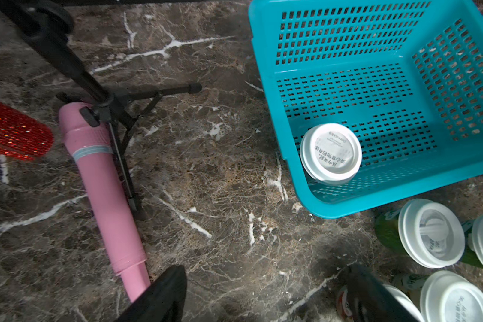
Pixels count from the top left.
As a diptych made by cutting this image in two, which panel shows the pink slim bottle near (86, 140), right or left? left
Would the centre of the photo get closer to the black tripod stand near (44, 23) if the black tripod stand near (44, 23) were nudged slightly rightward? yes
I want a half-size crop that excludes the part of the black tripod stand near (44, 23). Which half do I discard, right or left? left
